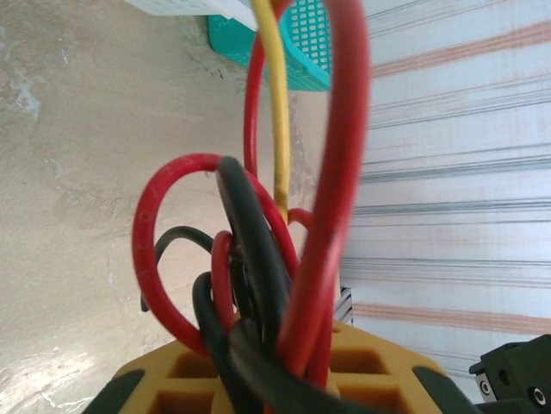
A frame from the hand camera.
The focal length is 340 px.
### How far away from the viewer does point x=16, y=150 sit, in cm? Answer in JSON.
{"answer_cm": 20.3}

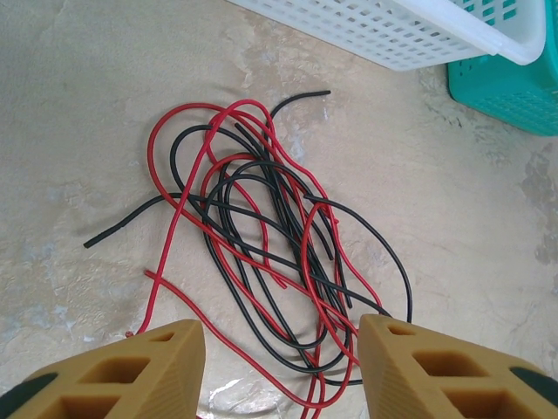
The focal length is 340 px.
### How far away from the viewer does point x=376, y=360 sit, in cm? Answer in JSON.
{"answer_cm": 7.8}

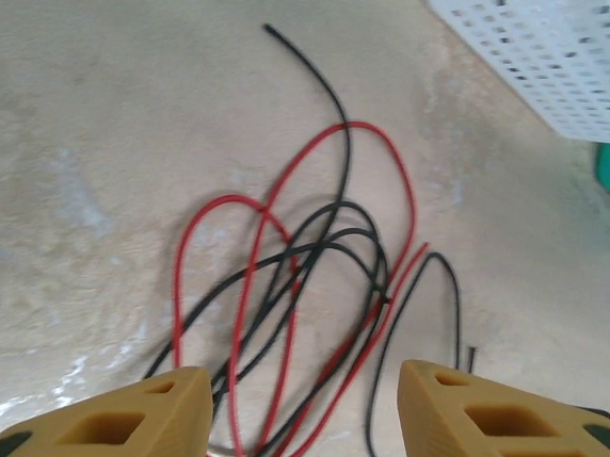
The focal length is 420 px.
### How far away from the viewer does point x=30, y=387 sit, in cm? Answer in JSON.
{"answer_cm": 14.6}

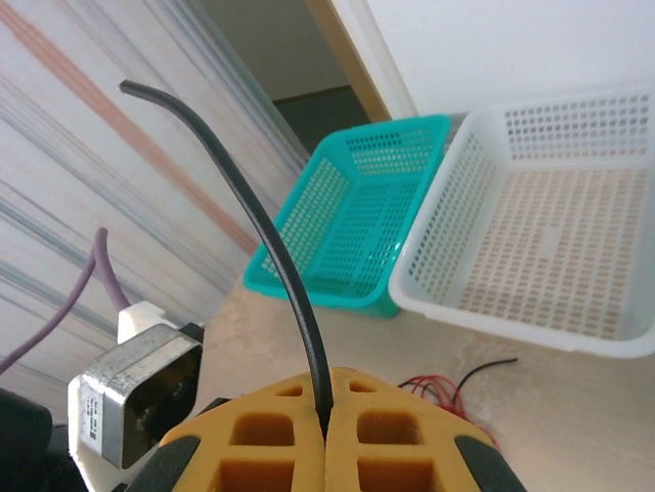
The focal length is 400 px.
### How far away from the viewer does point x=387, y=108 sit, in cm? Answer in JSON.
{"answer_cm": 84.0}

